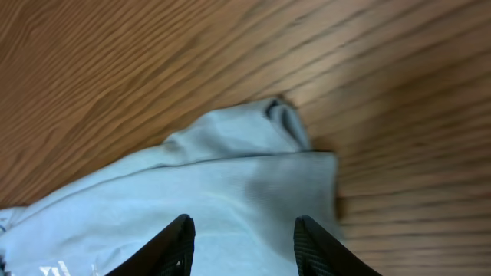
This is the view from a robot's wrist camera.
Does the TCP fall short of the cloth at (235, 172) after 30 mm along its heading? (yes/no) yes
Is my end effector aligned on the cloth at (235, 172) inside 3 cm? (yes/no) yes
